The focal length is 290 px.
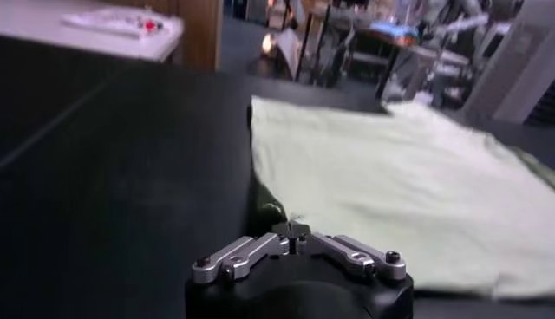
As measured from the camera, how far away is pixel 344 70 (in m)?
3.953

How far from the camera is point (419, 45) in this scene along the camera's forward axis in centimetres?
172.7

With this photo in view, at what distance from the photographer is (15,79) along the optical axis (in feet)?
1.466

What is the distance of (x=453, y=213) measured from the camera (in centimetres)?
37.8

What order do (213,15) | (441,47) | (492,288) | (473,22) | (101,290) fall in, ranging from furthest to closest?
(441,47) > (473,22) > (213,15) > (492,288) > (101,290)

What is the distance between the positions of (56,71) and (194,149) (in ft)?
1.085

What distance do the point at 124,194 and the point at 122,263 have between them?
0.086m

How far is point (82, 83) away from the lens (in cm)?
48.1

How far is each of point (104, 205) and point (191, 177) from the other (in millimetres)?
94

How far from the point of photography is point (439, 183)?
441mm

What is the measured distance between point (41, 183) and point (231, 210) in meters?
0.191

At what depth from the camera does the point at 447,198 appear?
408 mm

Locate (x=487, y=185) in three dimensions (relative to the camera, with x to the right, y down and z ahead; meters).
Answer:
(0.349, 0.041, 0.470)

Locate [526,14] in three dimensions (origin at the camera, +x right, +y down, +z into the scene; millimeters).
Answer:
(1140, -667, 1295)

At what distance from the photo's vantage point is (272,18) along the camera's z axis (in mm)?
5525

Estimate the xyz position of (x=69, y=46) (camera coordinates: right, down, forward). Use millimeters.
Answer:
(-446, -244, 605)

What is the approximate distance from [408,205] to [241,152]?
23.7 cm

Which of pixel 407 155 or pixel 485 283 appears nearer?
pixel 485 283

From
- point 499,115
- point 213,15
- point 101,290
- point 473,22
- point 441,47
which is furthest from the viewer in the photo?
point 441,47

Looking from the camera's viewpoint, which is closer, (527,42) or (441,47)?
(527,42)

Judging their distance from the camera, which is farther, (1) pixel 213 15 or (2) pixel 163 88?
(1) pixel 213 15

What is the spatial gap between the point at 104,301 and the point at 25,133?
0.869 ft

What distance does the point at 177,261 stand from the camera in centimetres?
24.3
